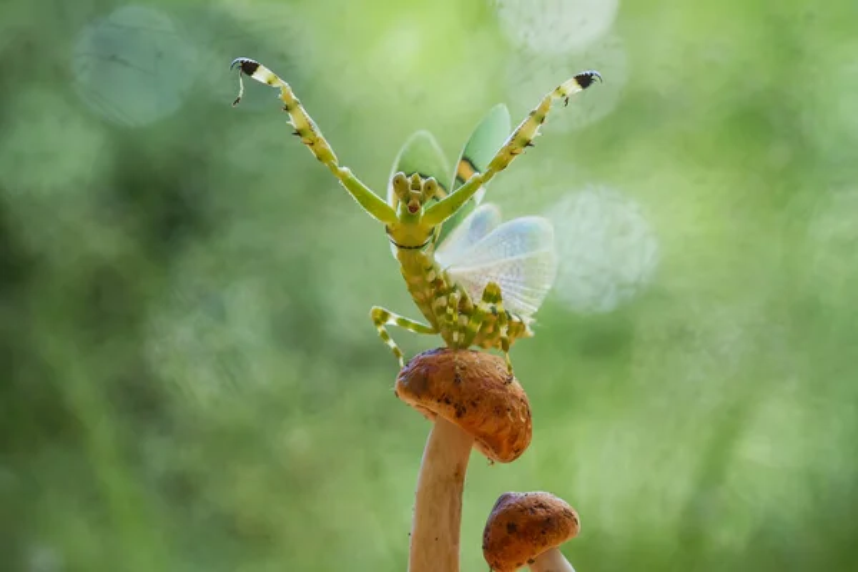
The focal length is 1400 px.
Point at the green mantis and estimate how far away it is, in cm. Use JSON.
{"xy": [452, 226], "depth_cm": 14.9}
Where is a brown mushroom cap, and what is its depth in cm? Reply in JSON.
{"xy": [471, 398], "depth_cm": 13.3}
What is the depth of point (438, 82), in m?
0.196
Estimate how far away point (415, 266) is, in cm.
13.8
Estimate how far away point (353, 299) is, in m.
0.194
